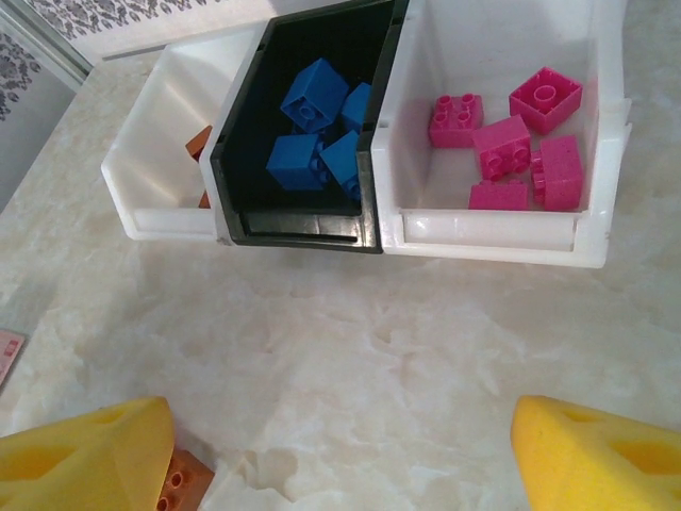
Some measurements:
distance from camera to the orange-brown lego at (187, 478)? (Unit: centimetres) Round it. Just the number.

26

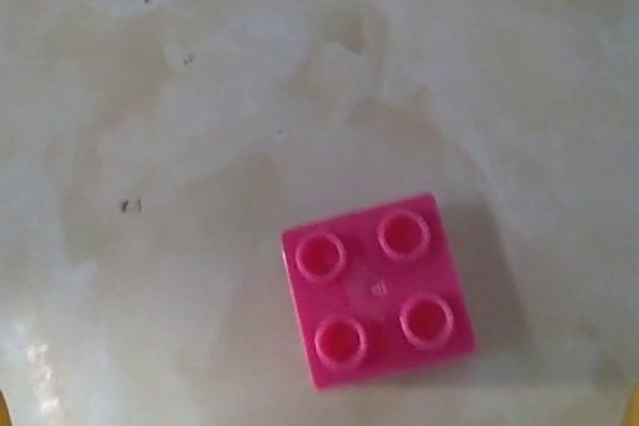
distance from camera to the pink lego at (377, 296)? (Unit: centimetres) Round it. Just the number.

13

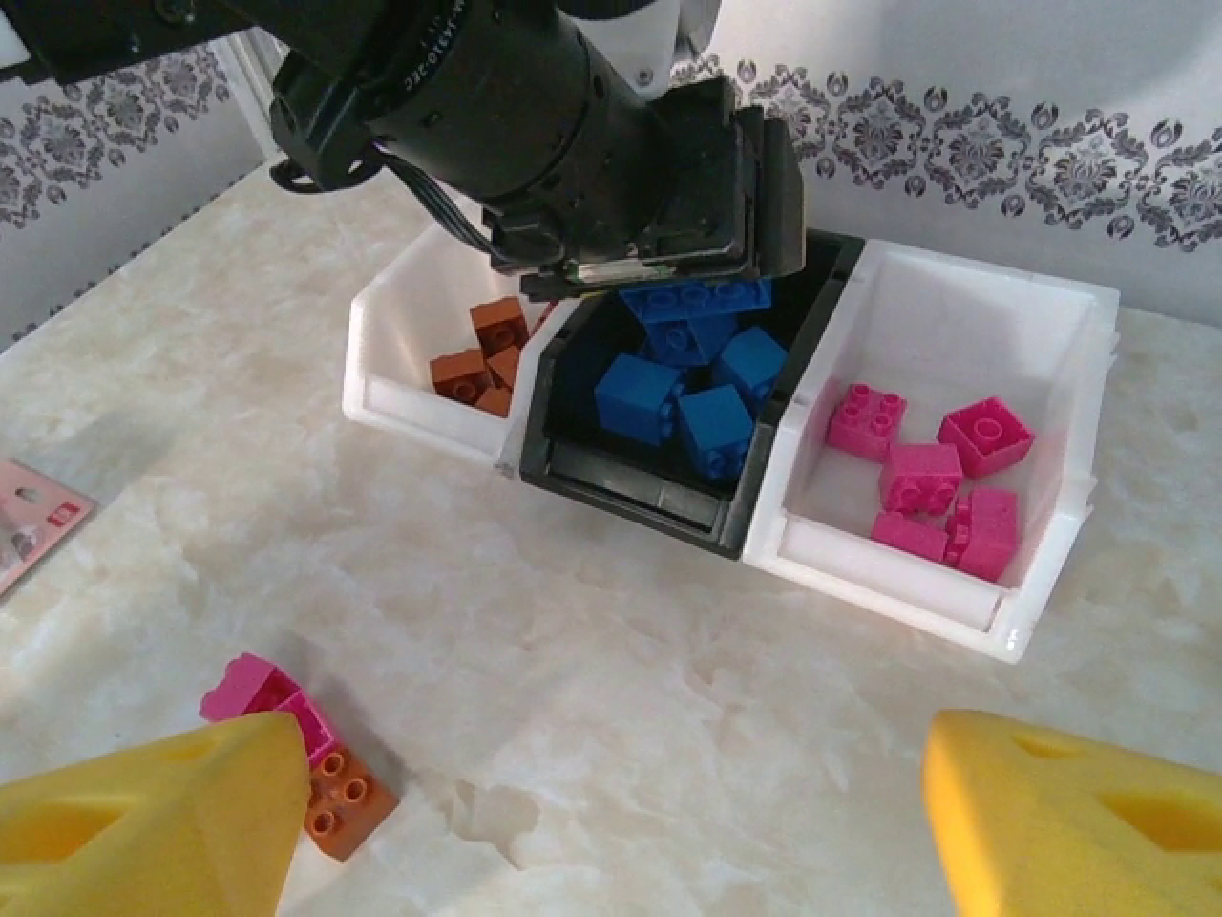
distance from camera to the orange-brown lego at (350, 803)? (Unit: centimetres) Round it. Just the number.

30

